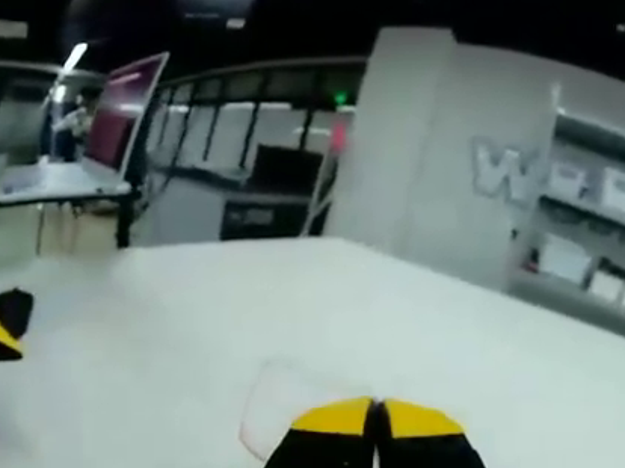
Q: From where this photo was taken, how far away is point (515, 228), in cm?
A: Approx. 174.9 centimeters.
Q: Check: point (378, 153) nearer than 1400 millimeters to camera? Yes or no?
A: No.
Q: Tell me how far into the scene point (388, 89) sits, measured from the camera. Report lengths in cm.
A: Approx. 219.6 centimeters.
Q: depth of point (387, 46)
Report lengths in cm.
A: Approx. 219.4 centimeters.
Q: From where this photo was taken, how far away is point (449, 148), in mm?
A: Approx. 1973 millimeters.
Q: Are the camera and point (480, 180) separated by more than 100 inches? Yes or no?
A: No.
